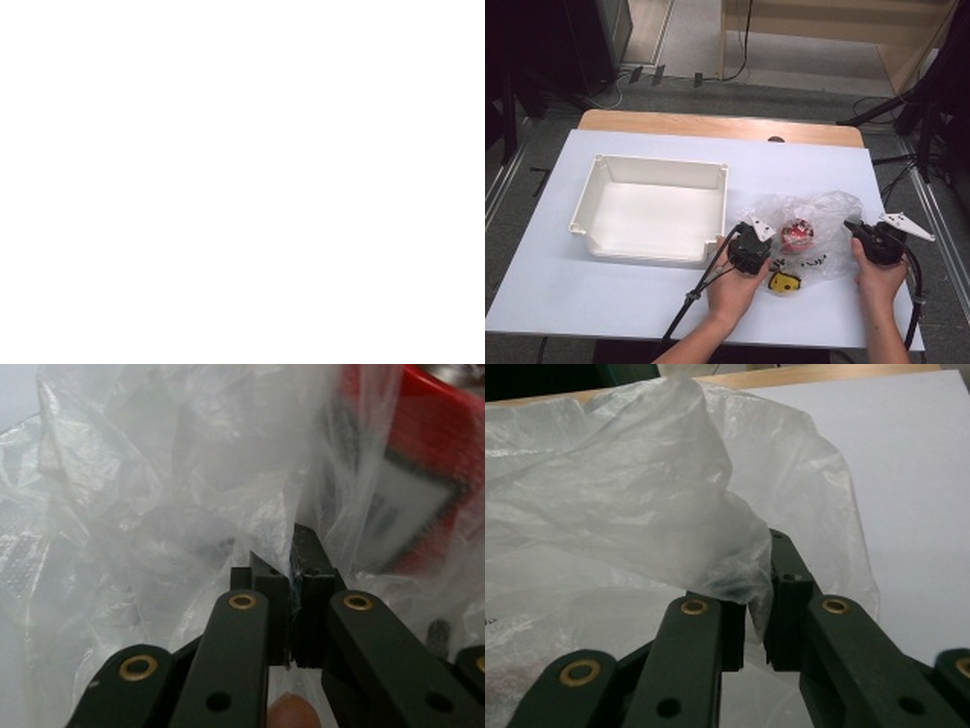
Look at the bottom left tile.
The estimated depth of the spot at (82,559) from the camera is 11.5 cm.
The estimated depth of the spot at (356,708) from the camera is 6.5 cm.
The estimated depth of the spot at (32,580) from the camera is 10.5 cm.
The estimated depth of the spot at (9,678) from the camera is 10.3 cm.
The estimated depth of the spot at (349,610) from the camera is 7.0 cm.
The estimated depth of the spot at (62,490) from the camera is 12.9 cm.
